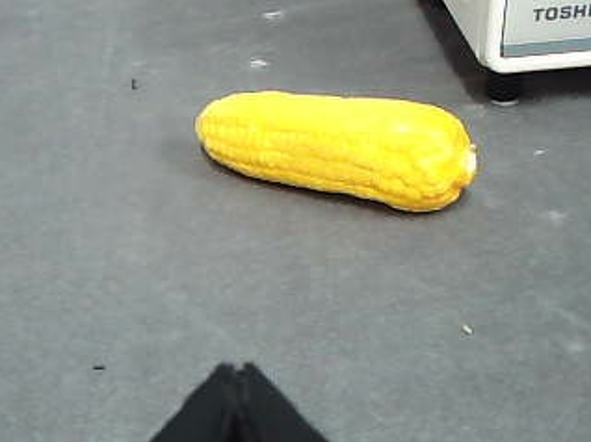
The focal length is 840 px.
Which is farther from the spot the photo was taken from, the spot at pixel <517, 12> or the spot at pixel <433, 350>?
=> spot at pixel <517, 12>
Say the depth of the spot at pixel <75, 49>. Report lengths in cm.
=> 54.3
What's the camera's distance to the spot at pixel <114, 325>, in cm?
=> 31.5
I need to know which of the spot at pixel <64, 184> and the spot at pixel <106, 296> is farther from the camera.
=> spot at pixel <64, 184>
Does the gap between the lens and the spot at pixel <385, 116> exceed 20 centimeters? True or false?
=> True
What's the distance between the spot at pixel <114, 325> and the spot at pixel <64, 184>, in cm?
=> 11.3
